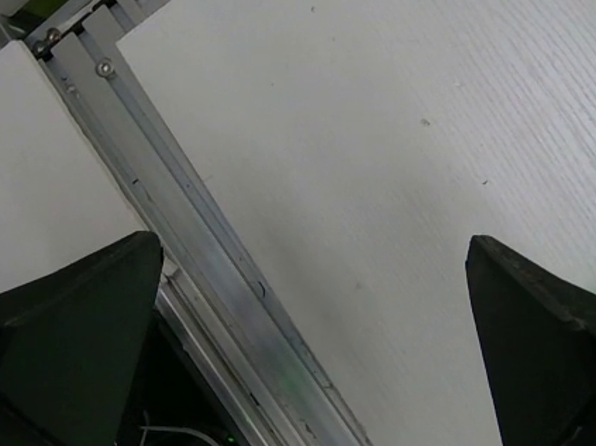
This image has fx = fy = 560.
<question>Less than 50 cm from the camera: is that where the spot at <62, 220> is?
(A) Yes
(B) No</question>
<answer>A</answer>
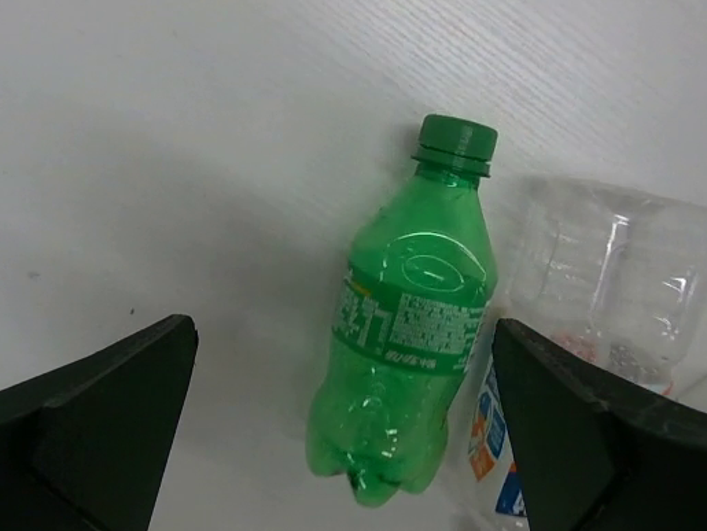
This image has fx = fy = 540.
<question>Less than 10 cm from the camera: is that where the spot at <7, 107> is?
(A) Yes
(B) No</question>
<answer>B</answer>
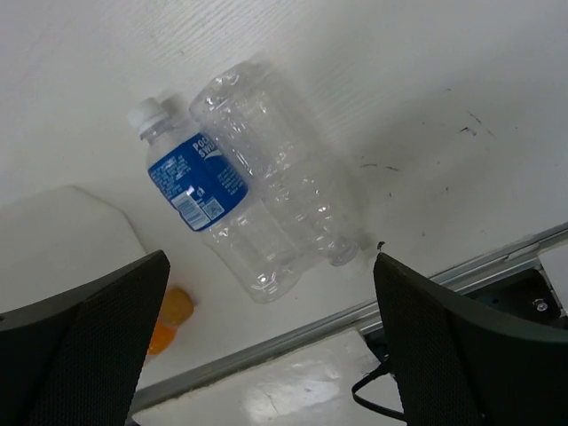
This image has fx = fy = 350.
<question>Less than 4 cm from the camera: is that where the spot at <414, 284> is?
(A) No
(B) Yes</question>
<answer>A</answer>
